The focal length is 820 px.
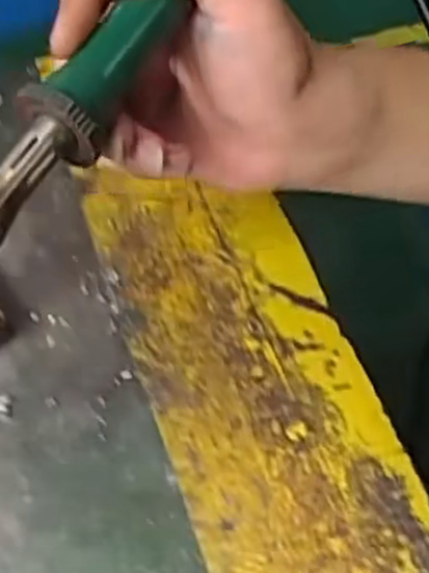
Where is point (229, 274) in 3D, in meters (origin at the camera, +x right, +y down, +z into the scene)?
(0.006, -0.005, 0.386)

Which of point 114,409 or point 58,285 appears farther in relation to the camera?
point 58,285

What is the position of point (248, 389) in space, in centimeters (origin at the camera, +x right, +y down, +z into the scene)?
(1.4, 4.4, 35.0)

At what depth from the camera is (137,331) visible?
0.367 m

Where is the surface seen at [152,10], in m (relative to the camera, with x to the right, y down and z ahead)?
(-0.022, -0.094, 0.292)

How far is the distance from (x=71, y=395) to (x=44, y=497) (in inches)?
1.86

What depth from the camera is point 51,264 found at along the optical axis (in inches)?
15.35

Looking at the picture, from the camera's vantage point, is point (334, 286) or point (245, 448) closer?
point (245, 448)

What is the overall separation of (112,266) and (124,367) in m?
0.056

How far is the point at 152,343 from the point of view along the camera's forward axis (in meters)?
0.363

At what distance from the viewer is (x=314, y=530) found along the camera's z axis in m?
0.313

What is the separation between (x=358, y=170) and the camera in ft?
1.164

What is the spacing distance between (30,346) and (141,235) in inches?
3.10

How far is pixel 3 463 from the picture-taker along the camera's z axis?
327mm

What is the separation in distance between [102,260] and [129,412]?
3.26 inches

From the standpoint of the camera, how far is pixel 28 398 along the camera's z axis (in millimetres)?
346

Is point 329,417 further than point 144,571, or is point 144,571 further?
point 329,417

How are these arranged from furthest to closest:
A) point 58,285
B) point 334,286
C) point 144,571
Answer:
point 334,286 → point 58,285 → point 144,571

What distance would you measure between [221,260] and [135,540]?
0.140 metres

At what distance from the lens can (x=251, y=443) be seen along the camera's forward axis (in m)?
0.336

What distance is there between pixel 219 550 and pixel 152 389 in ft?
0.249

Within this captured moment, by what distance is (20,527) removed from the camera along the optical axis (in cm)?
31.3

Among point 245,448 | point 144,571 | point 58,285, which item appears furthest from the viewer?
point 58,285
